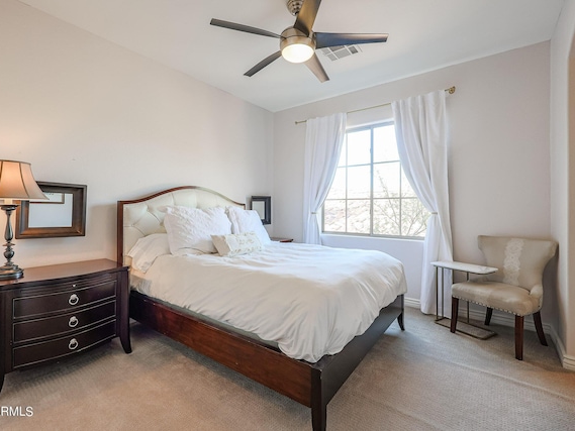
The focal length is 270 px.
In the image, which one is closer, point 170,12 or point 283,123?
point 170,12

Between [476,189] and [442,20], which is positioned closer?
[442,20]

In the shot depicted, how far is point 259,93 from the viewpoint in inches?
156

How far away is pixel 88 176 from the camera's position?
2591 millimetres

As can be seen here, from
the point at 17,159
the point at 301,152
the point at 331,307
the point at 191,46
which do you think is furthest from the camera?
the point at 301,152

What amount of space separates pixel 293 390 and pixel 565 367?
85.0 inches

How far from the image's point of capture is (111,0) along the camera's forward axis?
7.13ft

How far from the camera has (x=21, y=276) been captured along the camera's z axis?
6.27ft

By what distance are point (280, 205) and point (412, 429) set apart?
3.53 metres

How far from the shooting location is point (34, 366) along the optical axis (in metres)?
1.83

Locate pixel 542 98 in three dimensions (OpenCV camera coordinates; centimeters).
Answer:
(250, -115, 273)

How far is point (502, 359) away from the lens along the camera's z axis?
2237 millimetres

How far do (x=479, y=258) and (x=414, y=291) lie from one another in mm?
809

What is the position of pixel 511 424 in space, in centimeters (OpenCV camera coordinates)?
(126, 118, 156)

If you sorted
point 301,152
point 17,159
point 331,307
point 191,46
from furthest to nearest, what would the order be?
point 301,152 > point 191,46 > point 17,159 > point 331,307

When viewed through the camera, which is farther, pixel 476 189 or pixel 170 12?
pixel 476 189

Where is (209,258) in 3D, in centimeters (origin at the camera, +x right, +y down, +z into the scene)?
(-67, 38, 236)

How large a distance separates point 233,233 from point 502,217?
9.45ft

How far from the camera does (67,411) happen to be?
5.38ft

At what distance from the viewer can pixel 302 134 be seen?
439cm

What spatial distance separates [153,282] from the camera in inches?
95.3

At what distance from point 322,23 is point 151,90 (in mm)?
1969

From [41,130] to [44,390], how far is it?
202 centimetres
